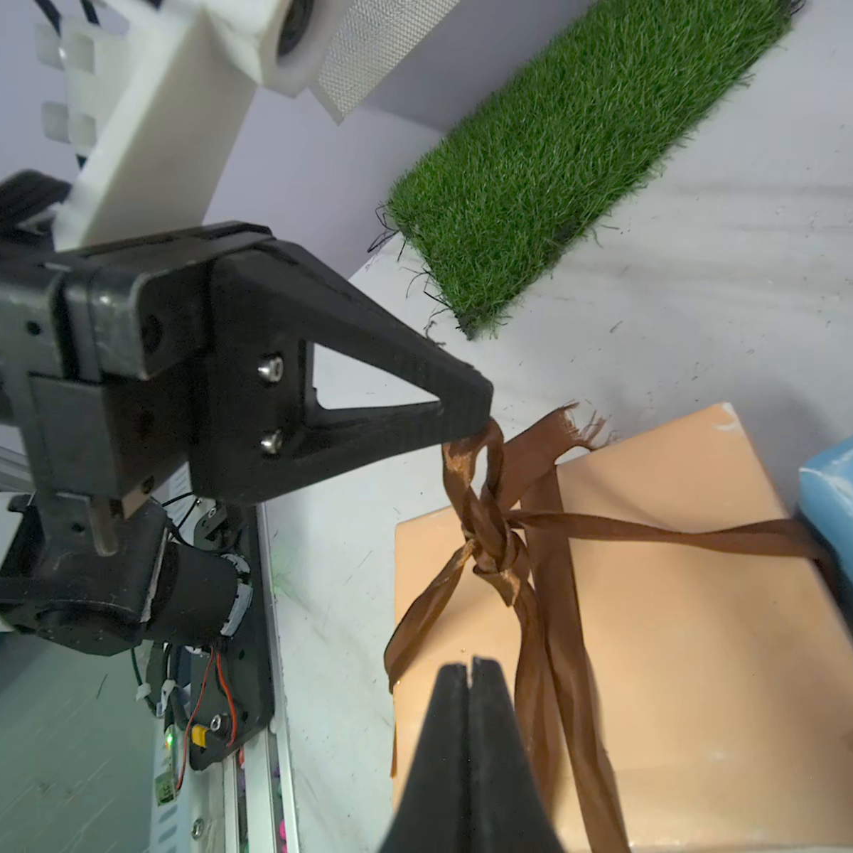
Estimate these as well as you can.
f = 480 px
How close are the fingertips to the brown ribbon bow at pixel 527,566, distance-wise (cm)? 9 cm.
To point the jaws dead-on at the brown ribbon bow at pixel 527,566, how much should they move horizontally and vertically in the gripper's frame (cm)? Right by 2 cm, down by 4 cm.
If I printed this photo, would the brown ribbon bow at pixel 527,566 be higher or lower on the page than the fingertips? Higher.
